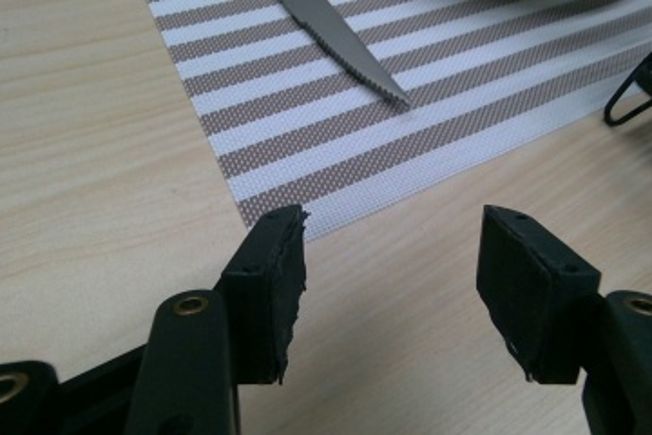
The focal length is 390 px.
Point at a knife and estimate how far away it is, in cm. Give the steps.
Position in the image: (348, 55)
Edges: (335, 62), (359, 39)
Size in the image = sqrt((359 - 335)^2 + (62 - 39)^2) = 33 px
True size: about 1.7 cm
Depth = focal length * true size / size in the image = 390 * 1.7 / 33 = 20.1 cm
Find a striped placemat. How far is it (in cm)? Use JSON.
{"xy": [482, 116], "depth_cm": 18.0}
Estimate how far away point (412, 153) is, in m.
0.166
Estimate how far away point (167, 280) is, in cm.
13.2
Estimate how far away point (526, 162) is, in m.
0.170
